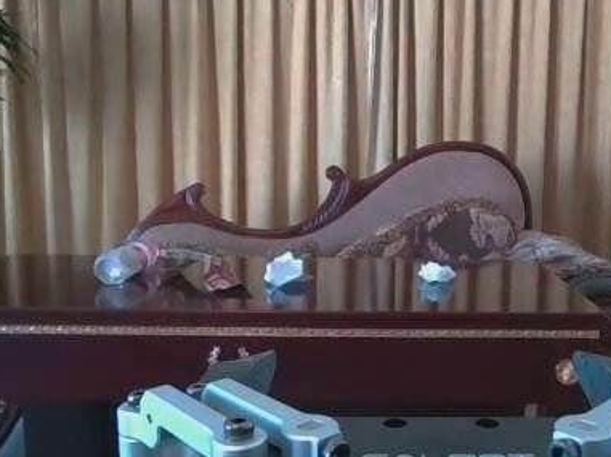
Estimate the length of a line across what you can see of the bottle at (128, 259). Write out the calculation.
Actual size ≈ 12.7 cm
Opposite edges: (96, 276), (155, 247)
Size in pixels = √((155 − 96)² + (276 − 247)²) = 66 px
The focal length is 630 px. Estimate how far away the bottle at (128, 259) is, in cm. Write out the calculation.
Depth = focal length × actual size / size in pixels = 630 × 12.7 / 66 = 121.2 cm
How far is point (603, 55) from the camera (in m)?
3.144
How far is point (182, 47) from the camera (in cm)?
302.9
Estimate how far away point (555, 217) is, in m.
3.230
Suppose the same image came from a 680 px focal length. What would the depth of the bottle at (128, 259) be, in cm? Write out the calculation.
Depth = focal length × actual size / size in pixels = 680 × 12.7 / 66 = 130.8 cm
